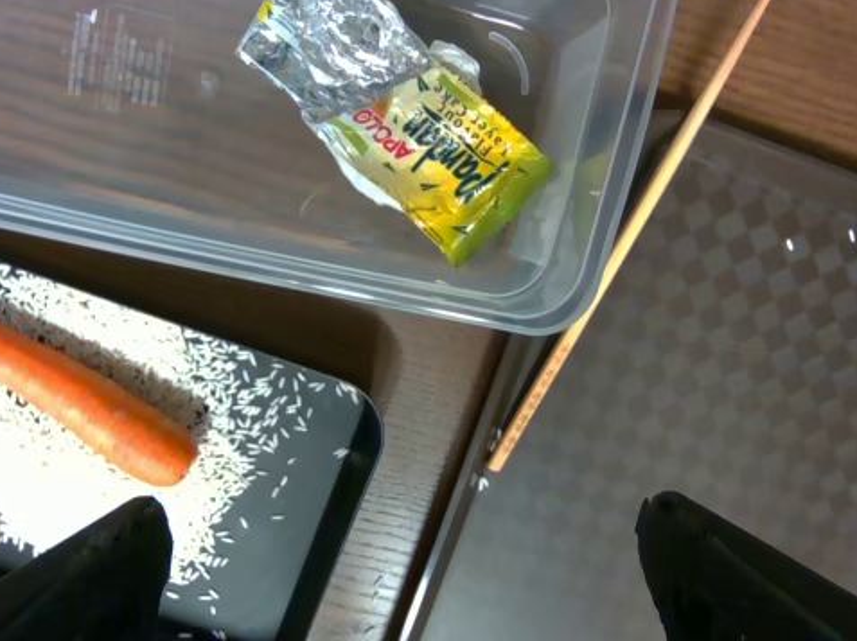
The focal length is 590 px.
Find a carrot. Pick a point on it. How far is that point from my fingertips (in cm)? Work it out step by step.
Where the fingertips would meet: pixel (400, 525), depth ≈ 9.5 cm
Carrot: pixel (121, 426), depth ≈ 25.7 cm
Ahead = object depth − fingertip depth = 25.7 − 9.5 = 16.2 cm
Right of the fingertips ≈ -12.5 cm
Down from the fingertips ≈ 1.4 cm
Total distance = √(ahead² + right² + down²) = √(16.2² + (-12.5)² + 1.4²) = 20.5 cm
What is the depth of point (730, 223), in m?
0.28
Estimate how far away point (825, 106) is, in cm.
27.3
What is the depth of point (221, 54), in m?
0.26
